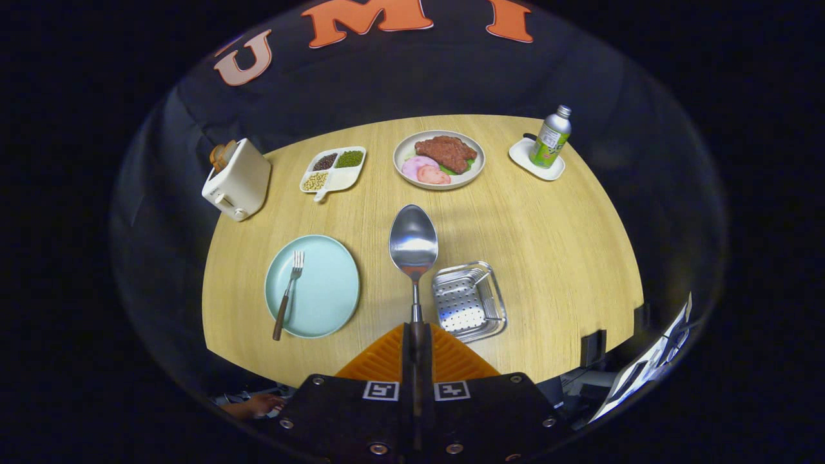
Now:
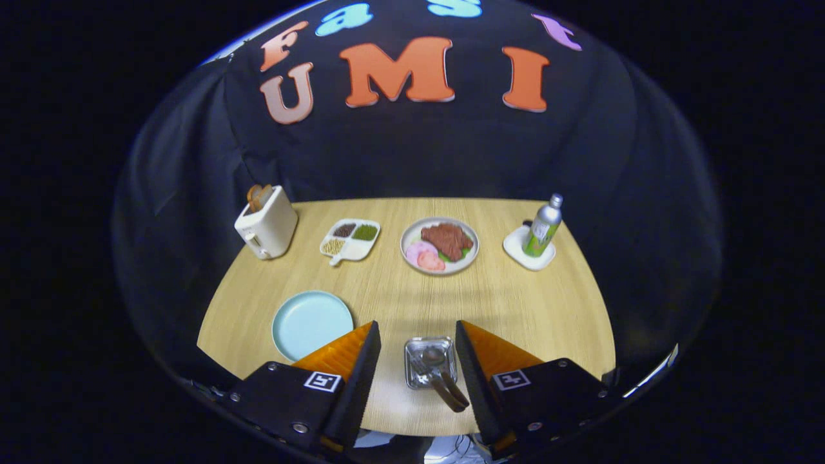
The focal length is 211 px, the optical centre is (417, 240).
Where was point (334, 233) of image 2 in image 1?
[313, 168]
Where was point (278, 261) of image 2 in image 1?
[257, 217]
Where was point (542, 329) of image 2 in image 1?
[571, 244]
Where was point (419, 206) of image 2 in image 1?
[406, 125]
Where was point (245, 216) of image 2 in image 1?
[211, 179]
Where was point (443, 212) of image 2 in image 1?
[435, 126]
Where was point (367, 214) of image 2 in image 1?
[347, 141]
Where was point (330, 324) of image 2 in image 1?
[329, 272]
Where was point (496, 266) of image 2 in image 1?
[507, 176]
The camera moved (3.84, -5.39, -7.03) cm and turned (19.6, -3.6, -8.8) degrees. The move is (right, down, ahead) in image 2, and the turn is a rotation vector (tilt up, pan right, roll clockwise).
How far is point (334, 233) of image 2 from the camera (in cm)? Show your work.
In image 1: (313, 168)
Lens distortion: too large to triangulate
Depth by eye ≈ 62.6 cm
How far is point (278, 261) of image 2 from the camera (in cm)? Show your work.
In image 1: (257, 217)
Lens distortion: too large to triangulate
Depth by eye ≈ 55.8 cm
